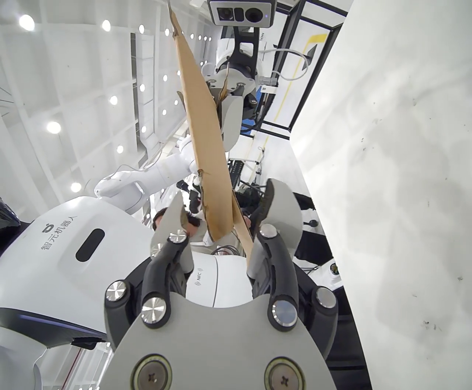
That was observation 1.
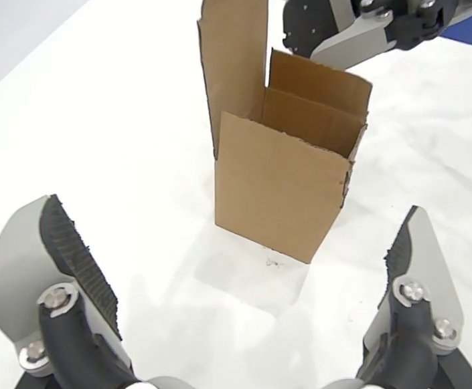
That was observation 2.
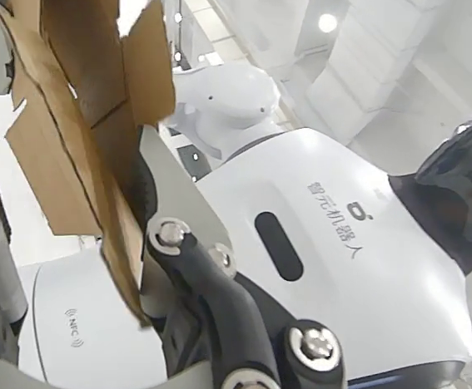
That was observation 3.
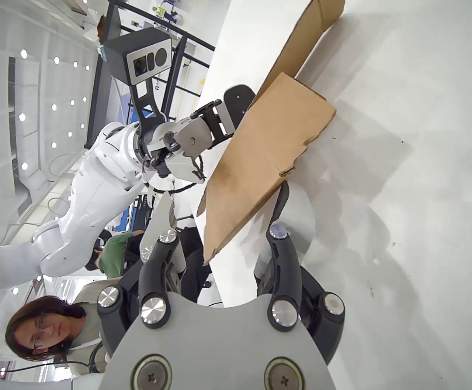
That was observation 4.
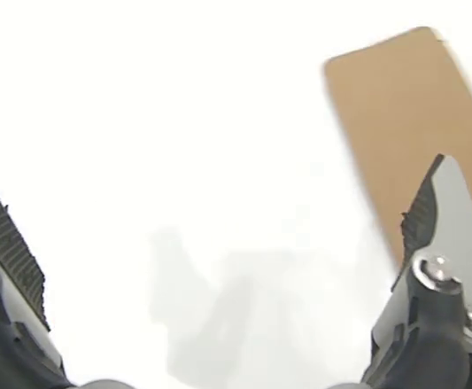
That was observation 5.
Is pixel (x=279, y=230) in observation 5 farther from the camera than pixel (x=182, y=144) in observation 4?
yes
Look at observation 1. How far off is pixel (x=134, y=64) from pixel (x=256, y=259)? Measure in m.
5.02 metres
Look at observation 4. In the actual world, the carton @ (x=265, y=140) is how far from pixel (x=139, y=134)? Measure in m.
0.19 metres
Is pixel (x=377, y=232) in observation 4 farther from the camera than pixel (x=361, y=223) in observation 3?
no
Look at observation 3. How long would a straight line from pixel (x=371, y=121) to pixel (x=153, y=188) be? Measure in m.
4.84 metres
